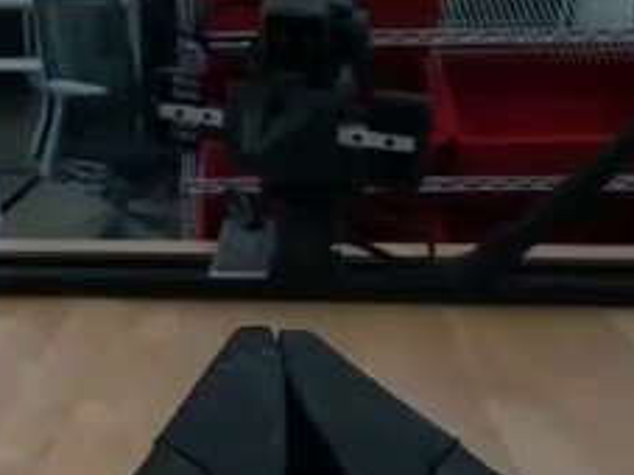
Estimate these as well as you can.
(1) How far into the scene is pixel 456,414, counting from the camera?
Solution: 58.1 centimetres from the camera.
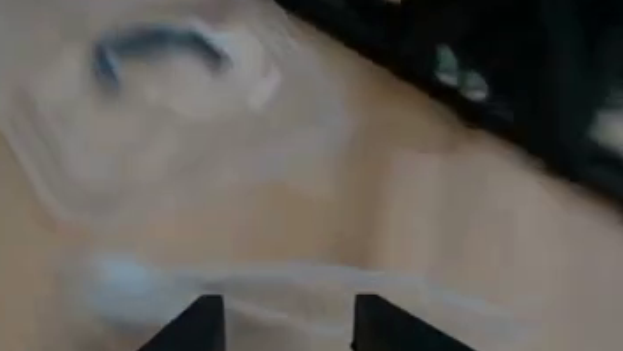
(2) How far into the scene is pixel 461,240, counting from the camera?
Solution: 45.6 centimetres from the camera.
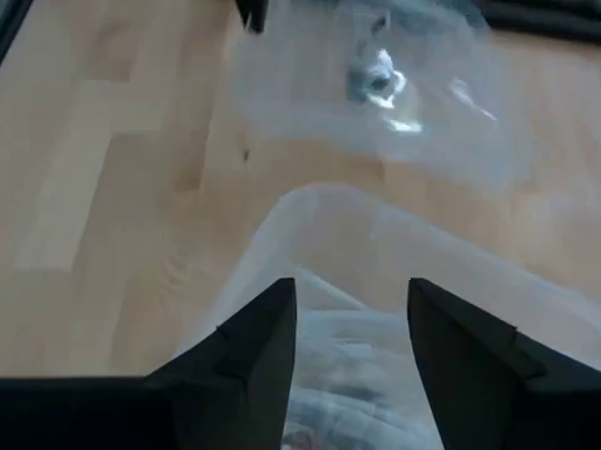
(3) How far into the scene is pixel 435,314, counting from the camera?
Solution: 8.2 centimetres from the camera.
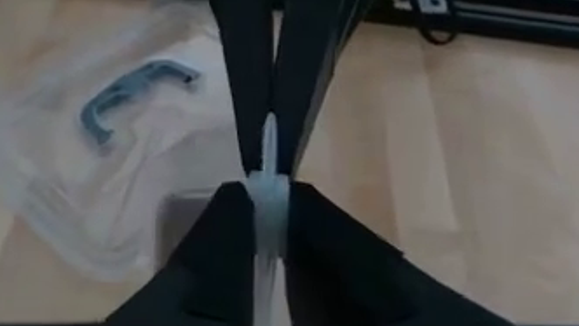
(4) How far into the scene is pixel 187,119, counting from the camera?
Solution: 43.5 centimetres from the camera.
